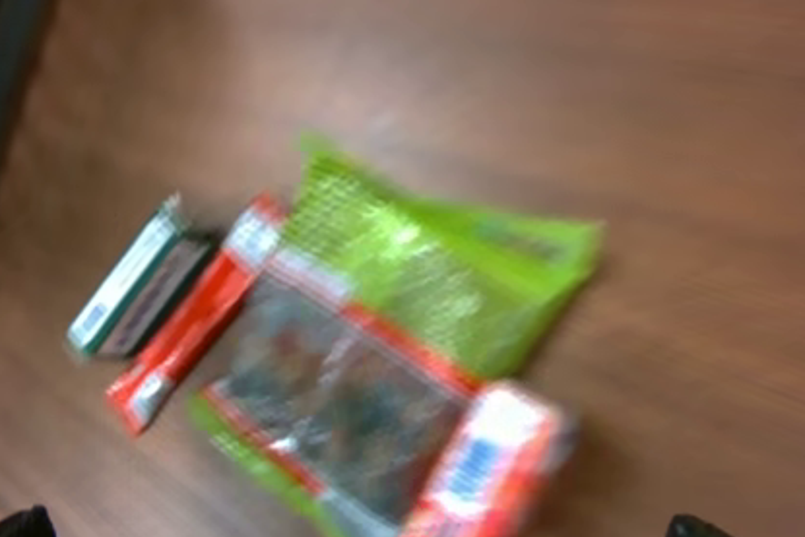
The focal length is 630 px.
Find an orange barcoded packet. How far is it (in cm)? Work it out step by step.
Location: (515, 437)
Opposite edges: (440, 460), (524, 516)
Size in pixels = √((524 - 440)² + (516 - 460)²) = 101 px
Real size ≈ 3.5 cm
Distance from the camera = focal length × real size / size in pixels = 630 × 3.5 / 101 = 21.8 cm
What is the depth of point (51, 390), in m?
0.406
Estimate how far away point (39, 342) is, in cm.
41.8
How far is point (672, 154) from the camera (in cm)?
25.0
